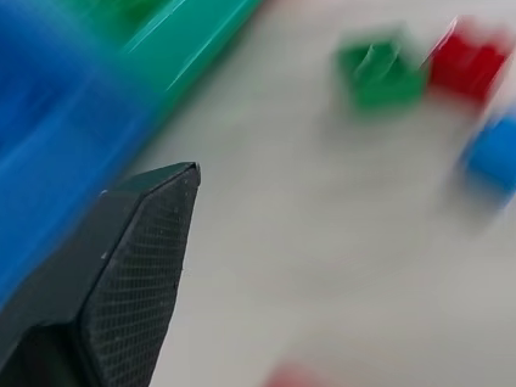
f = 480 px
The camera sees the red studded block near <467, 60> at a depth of 21.0 centimeters.
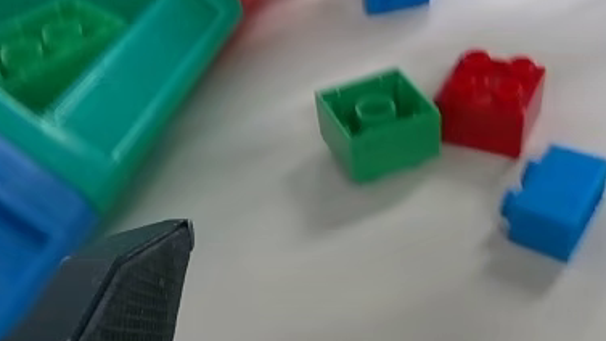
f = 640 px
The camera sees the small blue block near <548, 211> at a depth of 18.1 centimeters.
